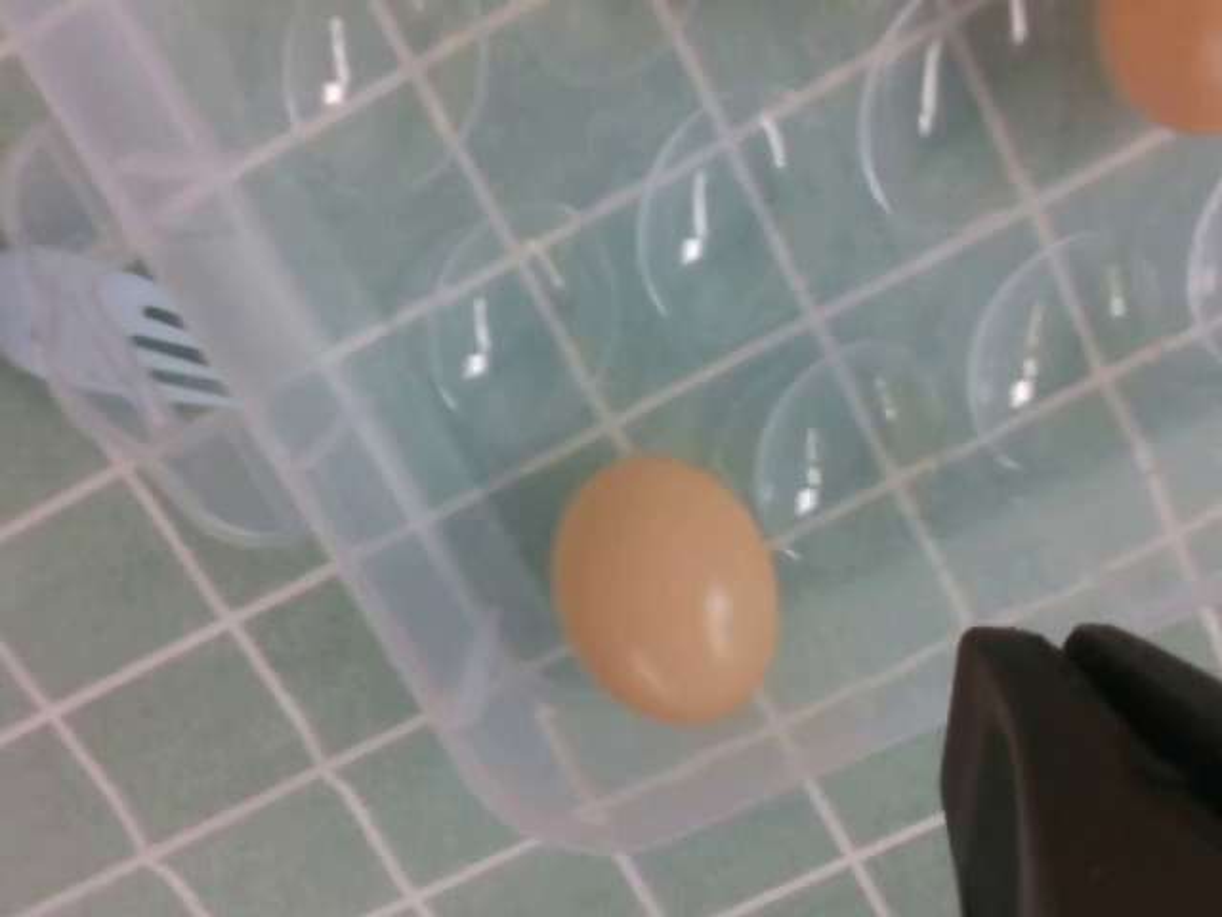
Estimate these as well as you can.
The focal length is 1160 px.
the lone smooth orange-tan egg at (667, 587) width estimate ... 1.6 inches
